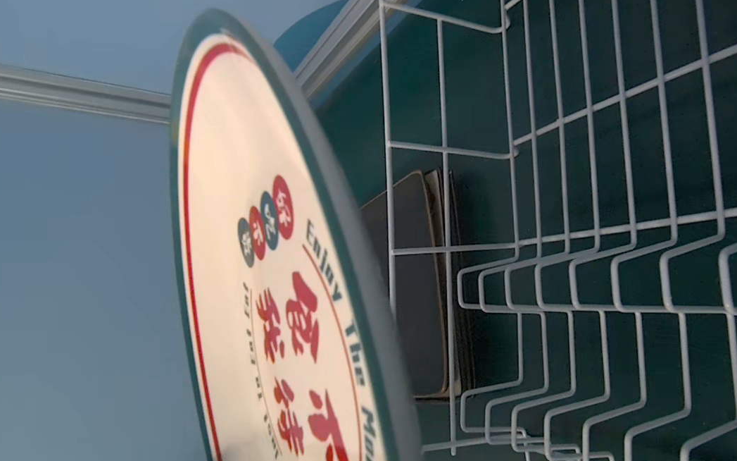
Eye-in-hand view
Prompt: What's the depth to pixel (702, 382) (m)? Digits only.
Response: 0.257

Prompt: Is pixel (296, 423) further away from the camera than pixel (445, 260)?
Response: No.

Prompt: Find the depth of pixel (636, 38). Give it in m. Digits only.
Response: 0.298

Prompt: At what distance from the camera does pixel (334, 4) appear (m)? Digits only.
Response: 0.581

